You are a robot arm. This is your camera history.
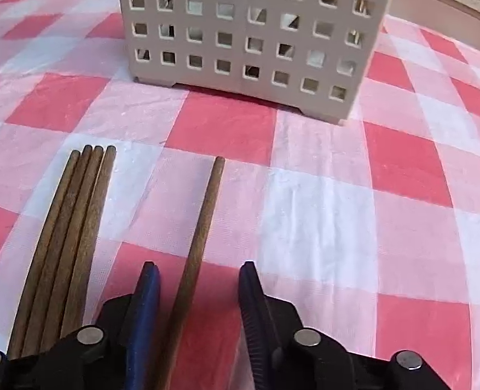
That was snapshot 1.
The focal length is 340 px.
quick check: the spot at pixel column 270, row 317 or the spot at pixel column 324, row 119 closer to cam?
the spot at pixel column 270, row 317

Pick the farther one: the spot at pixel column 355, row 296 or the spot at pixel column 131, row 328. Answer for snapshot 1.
the spot at pixel column 355, row 296

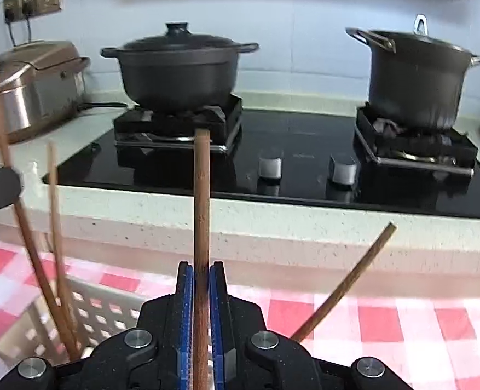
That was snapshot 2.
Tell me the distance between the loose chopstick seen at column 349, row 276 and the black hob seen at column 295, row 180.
32.5 cm

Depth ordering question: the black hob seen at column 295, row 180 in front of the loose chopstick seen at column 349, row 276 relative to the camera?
no

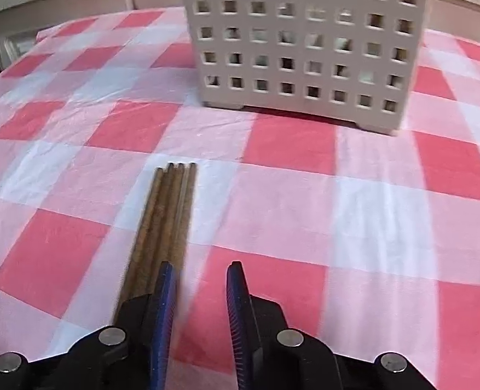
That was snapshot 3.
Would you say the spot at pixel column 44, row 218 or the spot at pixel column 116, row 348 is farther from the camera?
the spot at pixel column 44, row 218

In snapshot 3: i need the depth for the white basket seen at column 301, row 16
16.9 cm

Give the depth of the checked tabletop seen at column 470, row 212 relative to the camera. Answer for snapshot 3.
16.6 cm

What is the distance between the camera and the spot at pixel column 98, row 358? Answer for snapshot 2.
6.4 cm

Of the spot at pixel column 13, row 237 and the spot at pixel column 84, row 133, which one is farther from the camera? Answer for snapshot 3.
the spot at pixel column 84, row 133

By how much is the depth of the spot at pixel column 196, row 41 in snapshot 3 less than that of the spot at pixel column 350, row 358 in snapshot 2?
12.5 cm

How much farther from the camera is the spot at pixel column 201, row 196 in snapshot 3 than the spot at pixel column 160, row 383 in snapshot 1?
7.8 cm

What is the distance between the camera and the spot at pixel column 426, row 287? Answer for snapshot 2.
38.6 cm

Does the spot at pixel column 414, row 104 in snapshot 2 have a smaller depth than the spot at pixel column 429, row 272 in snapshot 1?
no

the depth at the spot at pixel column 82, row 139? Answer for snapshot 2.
64.6 cm

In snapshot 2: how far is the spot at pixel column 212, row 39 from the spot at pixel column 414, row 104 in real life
37.1 cm

